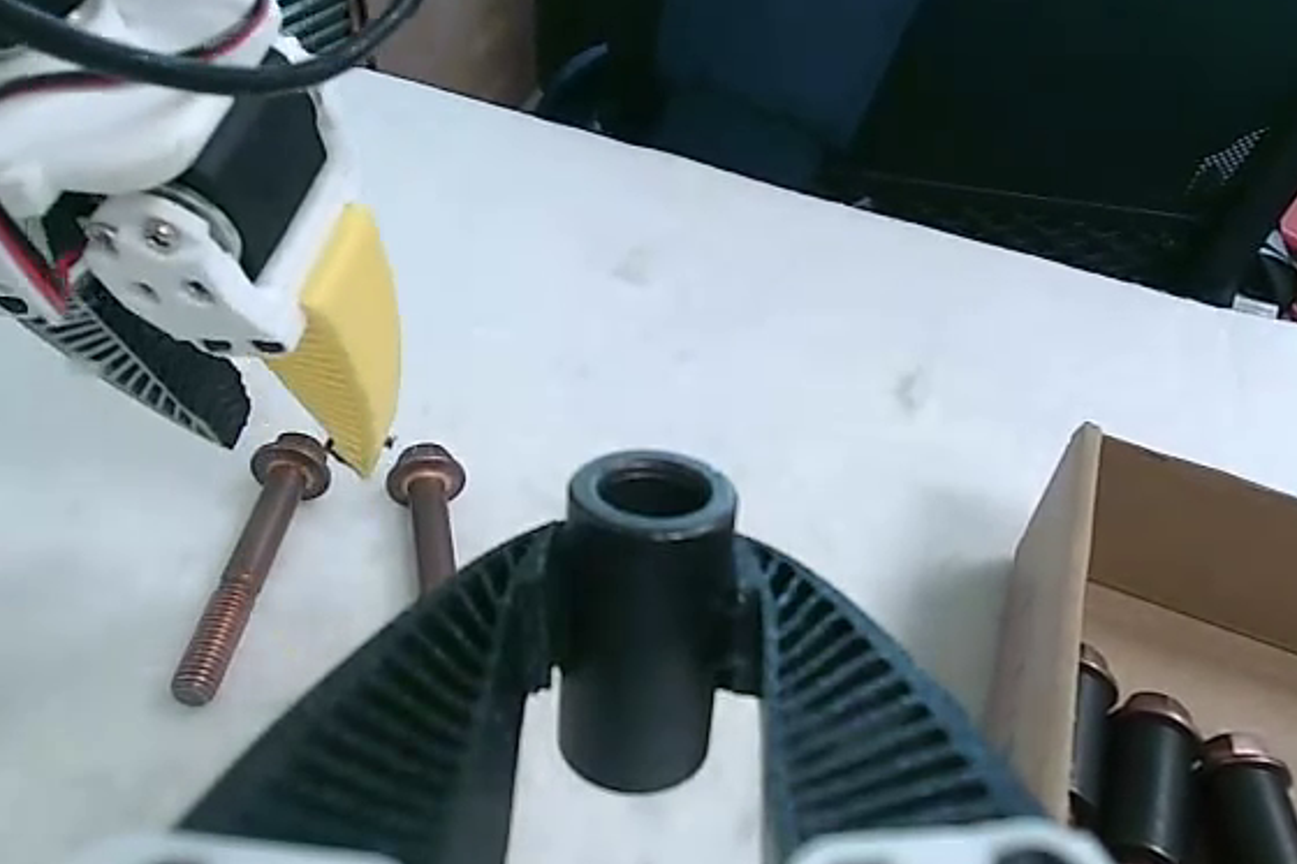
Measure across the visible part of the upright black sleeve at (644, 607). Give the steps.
Actual span ≈ 4.4 cm
Edge pixels: (635, 793), (653, 453)
Span in the image = sqrt((653 - 635)^2 + (793 - 453)^2) = 340 px
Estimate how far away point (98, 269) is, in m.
0.16
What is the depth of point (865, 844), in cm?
7.9
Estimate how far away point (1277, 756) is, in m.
0.26
